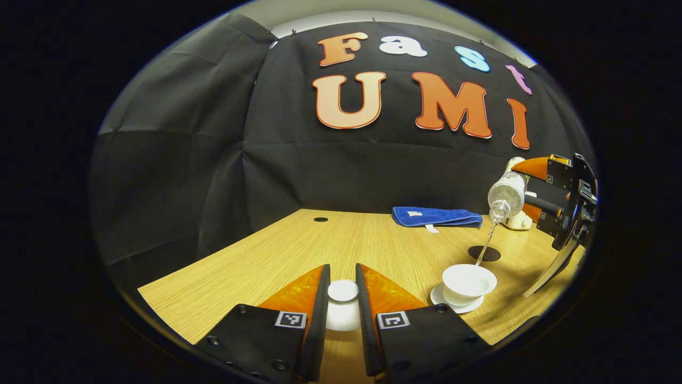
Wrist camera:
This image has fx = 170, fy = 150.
Prompt: What distance separates the open white teacup seen at <468, 279> from the camera?
Response: It's roughly 15.3 centimeters from the lens.

Prompt: What distance separates the wooden table seen at <298, 250> from the camera?
Response: It's roughly 34.8 centimeters from the lens.

Prompt: What distance separates the white teacup lid seen at <342, 292> from the camera?
Response: It's roughly 9.8 centimeters from the lens.

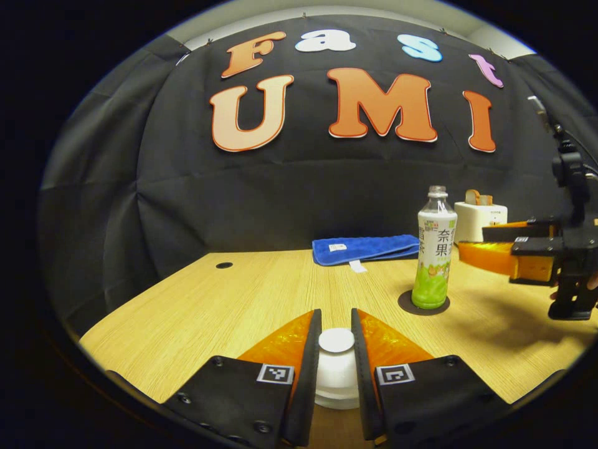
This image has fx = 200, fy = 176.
Prompt: What distance separates the table seen at <215, 299> from the camera?
Response: It's roughly 36.6 centimeters from the lens.

Prompt: What distance separates the bottle seen at <435, 249> from the camera?
Response: It's roughly 22.4 centimeters from the lens.

Prompt: What distance separates the spot at <408, 190> from the camera?
Response: It's roughly 55.3 centimeters from the lens.

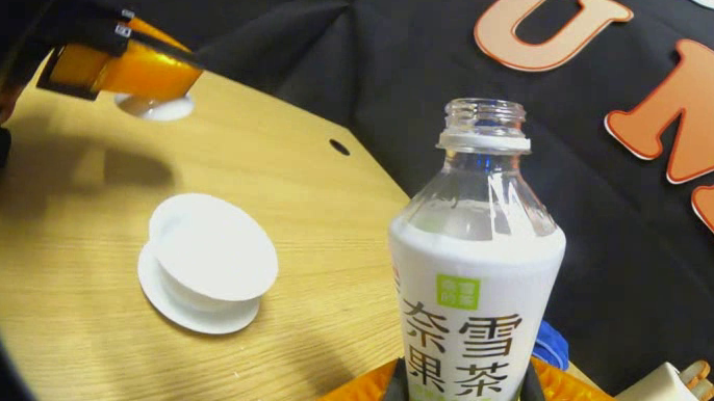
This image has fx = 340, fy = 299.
Prompt: What distance separates the white box seen at <667, 396> from the camera?
Response: It's roughly 20.3 centimeters from the lens.

Prompt: What distance separates the spot at <702, 290> from the camera?
Response: It's roughly 27.9 centimeters from the lens.

Prompt: What distance separates the spot at <570, 304> from the camera?
Response: It's roughly 43.9 centimeters from the lens.

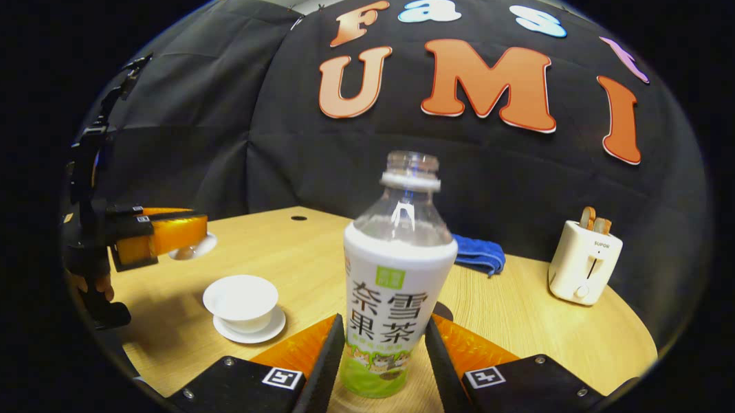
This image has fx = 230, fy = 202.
Prompt: What distance separates the spot at <571, 231> from the camera?
Response: It's roughly 29.8 centimeters from the lens.

Prompt: What distance separates the spot at <388, 326> from the camera?
Response: It's roughly 9.7 centimeters from the lens.

Prompt: What distance separates the spot at <469, 363> from the camera?
Response: It's roughly 6.8 centimeters from the lens.

